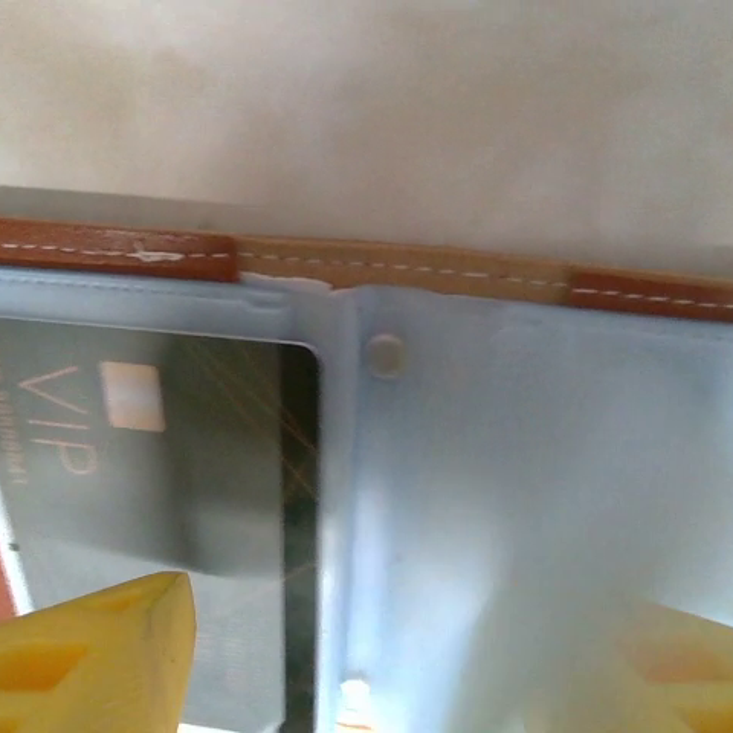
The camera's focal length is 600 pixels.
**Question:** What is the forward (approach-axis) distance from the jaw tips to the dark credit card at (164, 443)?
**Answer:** around 0.8 centimeters

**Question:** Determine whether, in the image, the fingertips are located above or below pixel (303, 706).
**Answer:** above

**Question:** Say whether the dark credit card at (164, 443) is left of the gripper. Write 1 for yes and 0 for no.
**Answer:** 1

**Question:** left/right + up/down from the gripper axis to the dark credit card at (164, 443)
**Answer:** left by 2.8 centimeters, up by 2.4 centimeters

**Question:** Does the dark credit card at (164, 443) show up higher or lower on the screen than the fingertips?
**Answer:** higher

